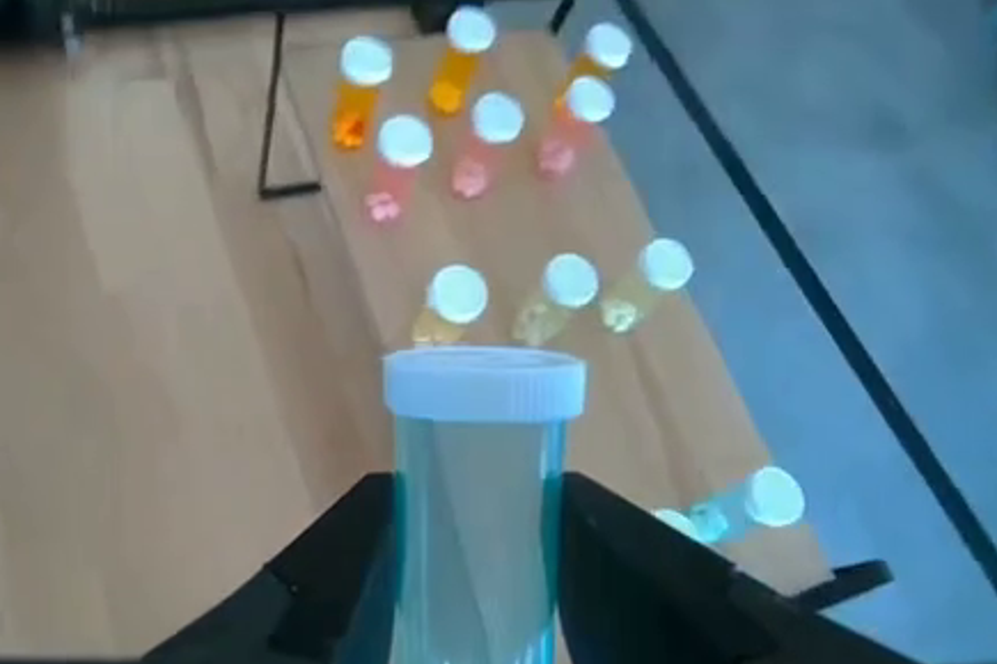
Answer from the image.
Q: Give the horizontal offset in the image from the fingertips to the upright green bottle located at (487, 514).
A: 0.002 metres right
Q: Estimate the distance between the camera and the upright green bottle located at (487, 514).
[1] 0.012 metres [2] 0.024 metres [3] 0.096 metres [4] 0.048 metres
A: [3] 0.096 metres
